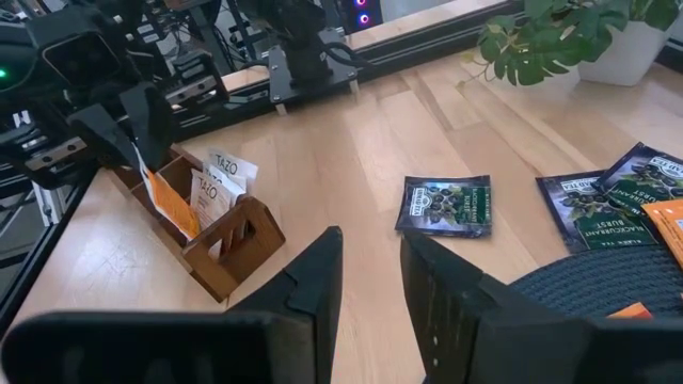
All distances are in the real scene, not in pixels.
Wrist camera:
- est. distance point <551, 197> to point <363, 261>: 16.1 cm
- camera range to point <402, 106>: 43.4 cm
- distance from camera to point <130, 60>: 29.4 cm
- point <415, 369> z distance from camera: 22.0 cm
